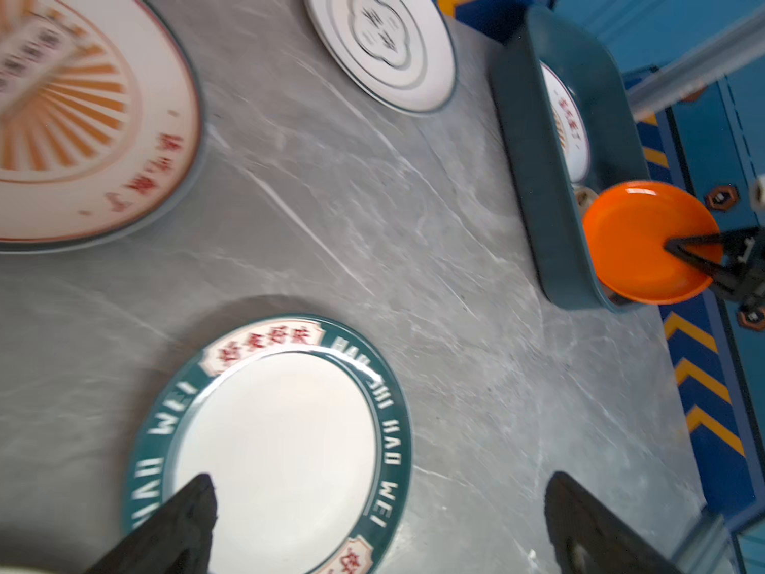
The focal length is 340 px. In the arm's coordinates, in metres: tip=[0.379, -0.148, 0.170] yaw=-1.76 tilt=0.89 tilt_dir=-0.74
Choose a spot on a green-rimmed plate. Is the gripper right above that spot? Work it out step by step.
Green-rimmed plate: pixel (281, 413)
Going straight down, the gripper lands at: (255, 437)
Error right in the picture ≈ 0.016 m
Error up in the picture ≈ 0.013 m
Picture right, in the arm's axes = (cos(yaw), sin(yaw)) = (cos(-1.76), sin(-1.76)) = (-0.188, -0.982)
Picture up, in the arm's axes = (-sin(yaw), cos(yaw)) = (0.982, -0.188)
Move = error right × picture right + error up × picture up = 0.016 × (-0.188, -0.982) + 0.013 × (0.982, -0.188) = (0.010, -0.018) m
Target = tip + move = (0.379, -0.148) + (0.010, -0.018) = (0.389, -0.166) m
Length of the move = √(0.010² + (-0.018)²) = 0.021 m
Lined up (within 0.02 m)? 0.021 ≥ 0.02, so no
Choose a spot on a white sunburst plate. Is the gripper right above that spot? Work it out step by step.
White sunburst plate: pixel (81, 166)
Going straight down, the gripper lands at: (255, 437)
Error right in the picture ≈ -0.109 m
Error up in the picture ≈ 0.143 m
Picture right, in the arm's axes = (cos(yaw), sin(yaw)) = (cos(-1.76), sin(-1.76)) = (-0.188, -0.982)
Picture up, in the arm's axes = (-sin(yaw), cos(yaw)) = (0.982, -0.188)
Move = error right × picture right + error up × picture up = -0.109 × (-0.188, -0.982) + 0.143 × (0.982, -0.188) = (0.161, 0.080) m
Target = tip + move = (0.379, -0.148) + (0.161, 0.080) = (0.540, -0.068) m
Length of the move = √(0.161² + 0.080²) = 0.180 m
Lined up (within 0.02 m)? 0.180 ≥ 0.02, so no
